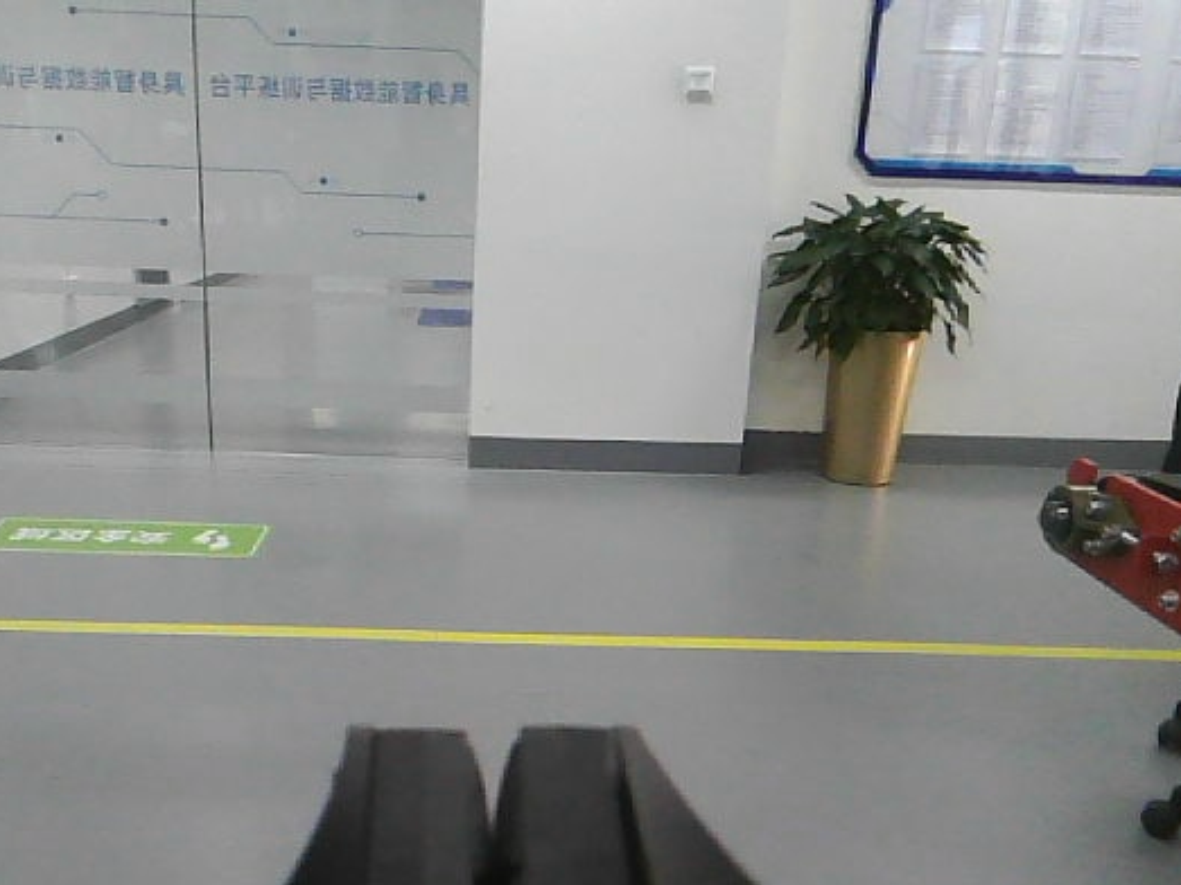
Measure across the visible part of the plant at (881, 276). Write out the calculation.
True span ≈ 64.0 cm
Endpoints: (773, 276), (972, 276)
Span in the image = 972 − 773 = 199 px
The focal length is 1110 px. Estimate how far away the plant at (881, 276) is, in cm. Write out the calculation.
Depth = focal length × true span / span in the image = 1110 × 64.0 / 199 = 357.0 cm
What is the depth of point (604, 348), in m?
3.82
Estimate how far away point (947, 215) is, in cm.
393.4
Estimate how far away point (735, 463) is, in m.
3.95
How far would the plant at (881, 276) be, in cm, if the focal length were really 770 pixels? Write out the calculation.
Depth = focal length × true span / span in the image = 770 × 64.0 / 199 = 247.6 cm
